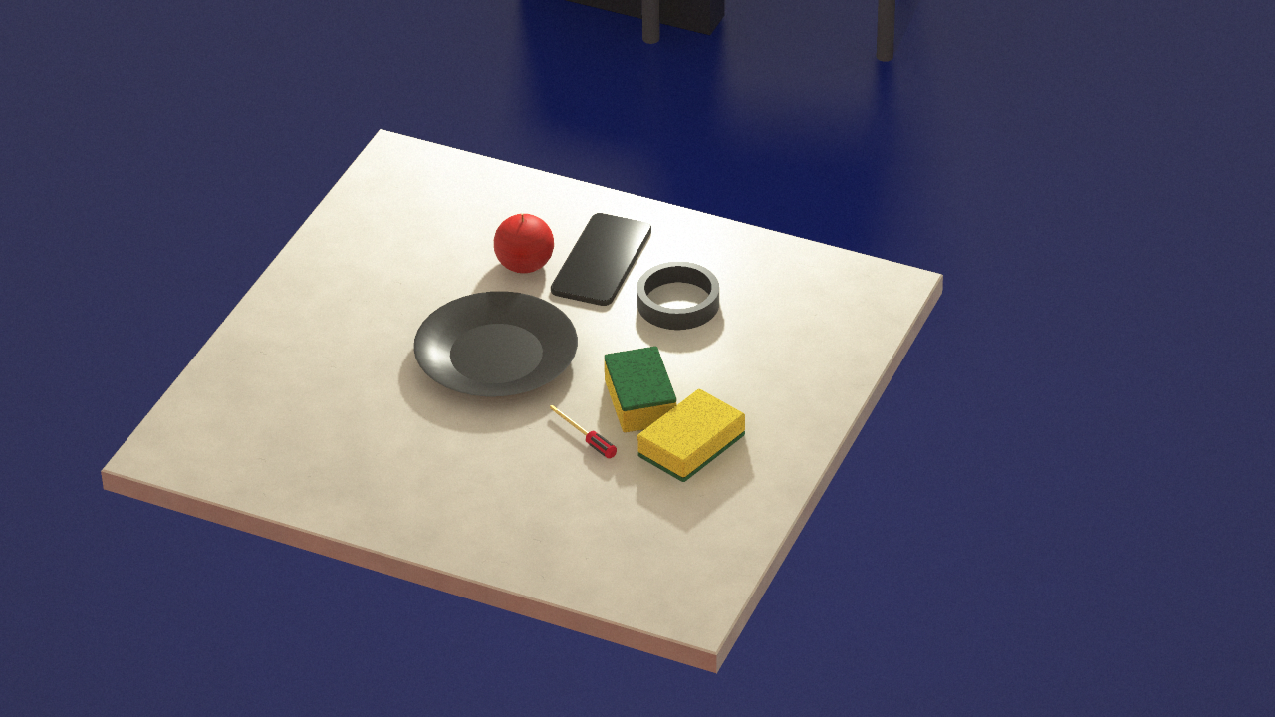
How broad is the plate?
0.18m.

For a two-finger grasp, how wide is the roll of tape?
0.09m.

